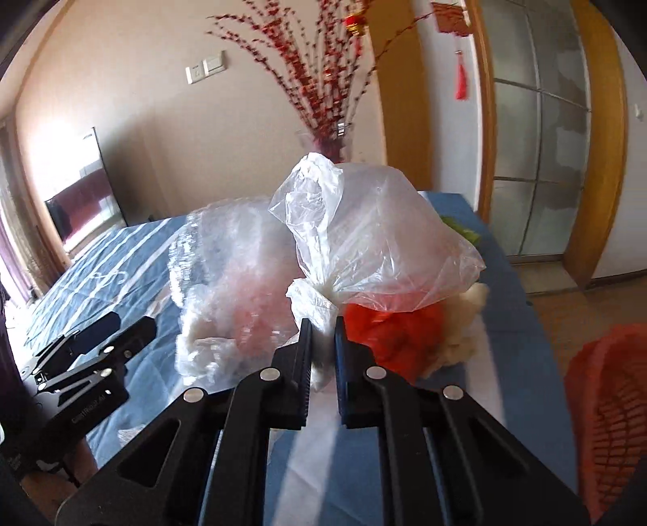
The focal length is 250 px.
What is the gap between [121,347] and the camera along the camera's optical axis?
11.1cm

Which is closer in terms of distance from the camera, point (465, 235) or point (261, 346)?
point (261, 346)

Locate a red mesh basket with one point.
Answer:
(607, 405)

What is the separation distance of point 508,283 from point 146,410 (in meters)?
0.416

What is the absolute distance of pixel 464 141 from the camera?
0.693m

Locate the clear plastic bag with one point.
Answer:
(376, 239)

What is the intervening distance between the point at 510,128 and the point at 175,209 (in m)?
1.695

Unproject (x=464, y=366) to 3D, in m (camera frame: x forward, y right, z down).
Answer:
(0.174, 0.120, 0.087)

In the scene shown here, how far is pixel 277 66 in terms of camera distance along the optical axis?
2.095ft

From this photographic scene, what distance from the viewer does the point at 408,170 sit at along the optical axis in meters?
0.787

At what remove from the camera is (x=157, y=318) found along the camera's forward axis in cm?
27.8

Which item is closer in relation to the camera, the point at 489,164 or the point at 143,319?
the point at 143,319

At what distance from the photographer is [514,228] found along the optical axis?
3.693 feet

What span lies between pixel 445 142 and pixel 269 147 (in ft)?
2.064

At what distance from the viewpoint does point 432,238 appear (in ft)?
0.373

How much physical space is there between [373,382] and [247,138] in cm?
94.6

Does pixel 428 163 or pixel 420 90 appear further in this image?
pixel 428 163

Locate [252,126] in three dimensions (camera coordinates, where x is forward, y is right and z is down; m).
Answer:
(0.787, -0.256, -0.496)

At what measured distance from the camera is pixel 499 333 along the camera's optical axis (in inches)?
7.41
